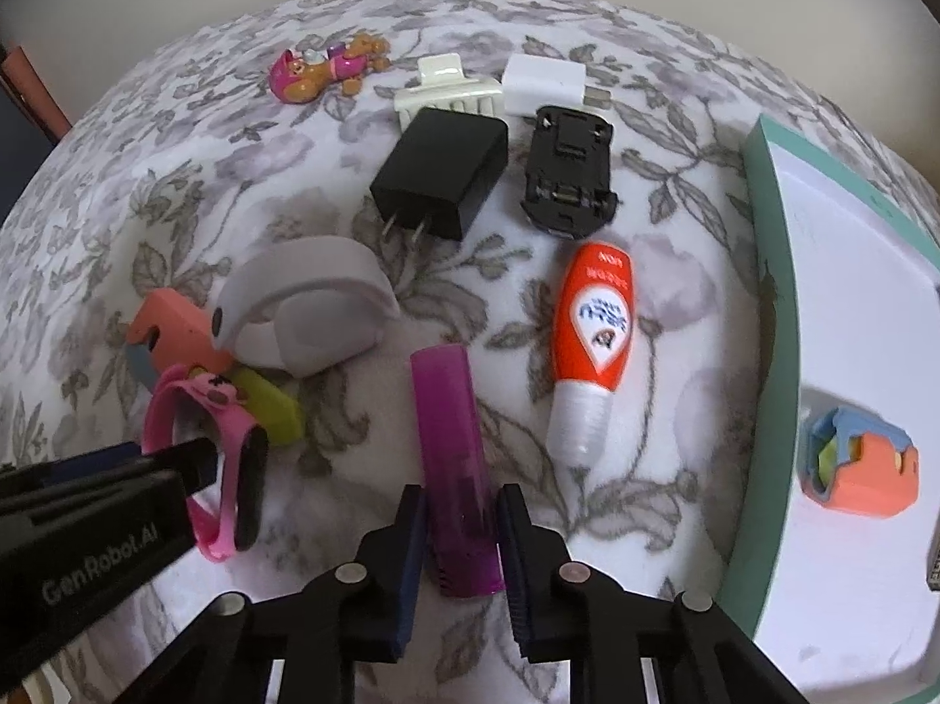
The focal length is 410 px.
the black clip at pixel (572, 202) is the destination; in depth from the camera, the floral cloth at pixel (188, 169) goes closer
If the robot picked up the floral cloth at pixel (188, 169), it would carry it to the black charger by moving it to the right in the frame.
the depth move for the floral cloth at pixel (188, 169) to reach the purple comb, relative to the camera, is closer
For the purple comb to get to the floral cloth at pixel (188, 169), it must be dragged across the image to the left.
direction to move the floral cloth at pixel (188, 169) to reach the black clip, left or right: right
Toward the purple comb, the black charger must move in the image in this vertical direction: down.
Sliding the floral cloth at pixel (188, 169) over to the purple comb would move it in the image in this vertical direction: down.
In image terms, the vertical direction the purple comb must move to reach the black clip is up.
